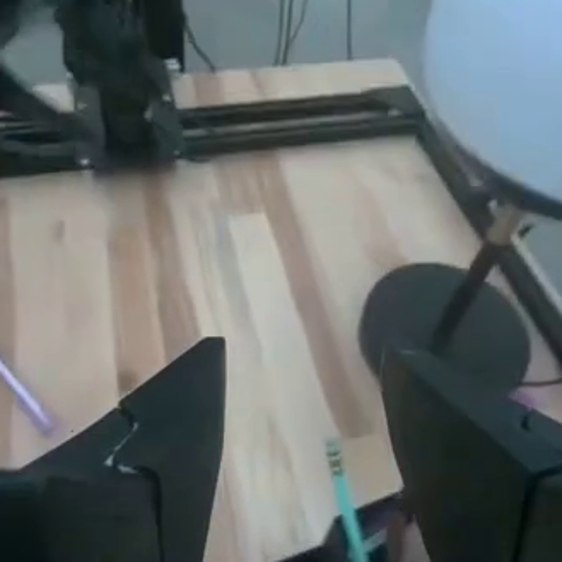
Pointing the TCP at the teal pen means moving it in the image down.
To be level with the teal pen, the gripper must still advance 15 centimetres.
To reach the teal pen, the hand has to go right.
